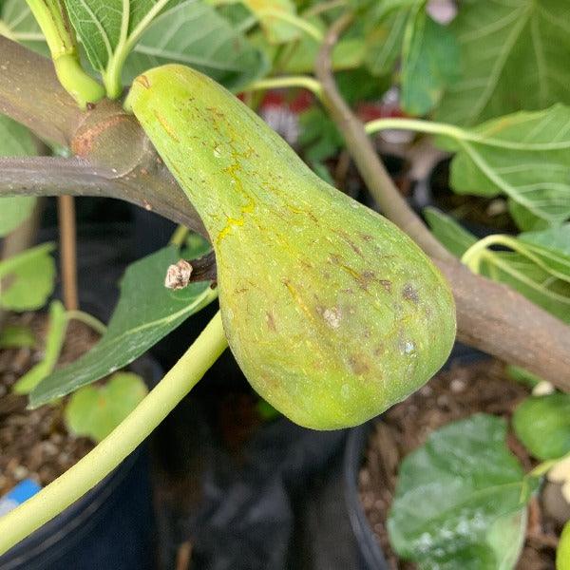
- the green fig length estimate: 3 inches
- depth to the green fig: 8 inches
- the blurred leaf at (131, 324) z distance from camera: 11 inches
